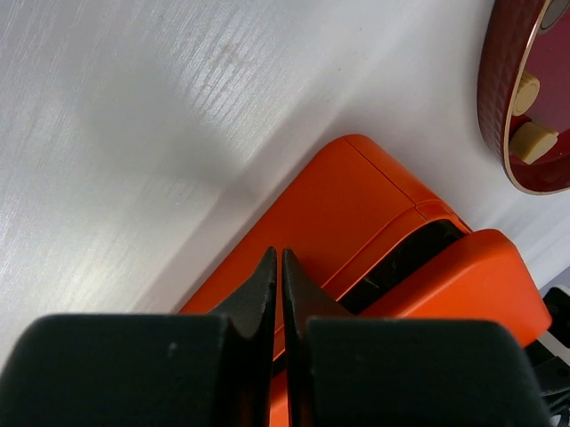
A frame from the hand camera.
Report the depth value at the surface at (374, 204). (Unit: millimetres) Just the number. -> 138
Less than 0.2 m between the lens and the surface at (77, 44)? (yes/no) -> Yes
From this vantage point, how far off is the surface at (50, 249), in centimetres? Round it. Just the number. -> 13
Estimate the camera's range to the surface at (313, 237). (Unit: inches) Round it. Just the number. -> 6
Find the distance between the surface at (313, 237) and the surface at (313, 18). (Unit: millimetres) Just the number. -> 83
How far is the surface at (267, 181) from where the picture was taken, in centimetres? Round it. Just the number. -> 16
